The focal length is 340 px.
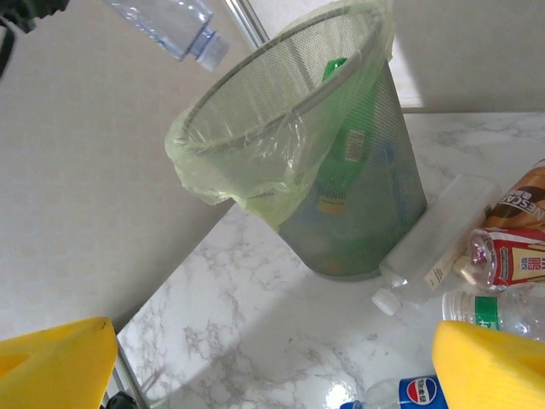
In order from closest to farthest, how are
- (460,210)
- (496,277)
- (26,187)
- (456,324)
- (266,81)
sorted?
(456,324)
(496,277)
(460,210)
(266,81)
(26,187)

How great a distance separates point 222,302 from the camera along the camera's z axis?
0.592 m

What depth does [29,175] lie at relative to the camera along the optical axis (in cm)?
59.7

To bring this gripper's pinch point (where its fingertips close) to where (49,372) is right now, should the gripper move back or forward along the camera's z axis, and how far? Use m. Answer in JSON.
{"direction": "back", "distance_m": 0.025}

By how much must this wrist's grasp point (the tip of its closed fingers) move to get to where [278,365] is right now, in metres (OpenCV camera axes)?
(0.007, 0.177, 0.358)

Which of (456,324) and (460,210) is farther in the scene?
(460,210)

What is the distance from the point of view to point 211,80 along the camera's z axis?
78.2 centimetres

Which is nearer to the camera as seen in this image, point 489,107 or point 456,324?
point 456,324

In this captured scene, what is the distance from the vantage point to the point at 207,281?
25.78 inches

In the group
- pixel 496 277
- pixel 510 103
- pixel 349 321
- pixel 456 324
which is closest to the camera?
pixel 456 324

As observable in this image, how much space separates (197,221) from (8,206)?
372mm

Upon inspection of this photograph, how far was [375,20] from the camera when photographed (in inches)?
12.35

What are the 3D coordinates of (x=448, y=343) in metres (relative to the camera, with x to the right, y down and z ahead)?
(0.046, 0.035, 0.086)

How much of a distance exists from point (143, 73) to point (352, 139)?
53.8cm

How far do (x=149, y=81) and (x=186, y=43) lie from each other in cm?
45.3

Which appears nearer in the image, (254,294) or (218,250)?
(254,294)

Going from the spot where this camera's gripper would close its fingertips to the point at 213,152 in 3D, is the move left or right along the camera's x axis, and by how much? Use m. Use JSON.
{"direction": "left", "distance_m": 0.055}

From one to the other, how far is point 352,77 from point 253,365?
0.393m

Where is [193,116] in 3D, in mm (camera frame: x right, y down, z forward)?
(-108, -125, 461)

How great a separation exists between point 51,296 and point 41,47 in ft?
1.521

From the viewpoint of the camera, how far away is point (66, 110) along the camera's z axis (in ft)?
2.010

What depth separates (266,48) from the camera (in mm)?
486

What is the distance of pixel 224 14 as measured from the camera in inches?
30.50

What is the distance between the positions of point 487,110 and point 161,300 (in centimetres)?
71.7

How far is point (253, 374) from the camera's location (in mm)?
461

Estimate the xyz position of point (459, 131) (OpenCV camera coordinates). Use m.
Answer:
(0.318, -0.129, 0.566)

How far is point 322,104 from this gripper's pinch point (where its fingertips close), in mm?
231
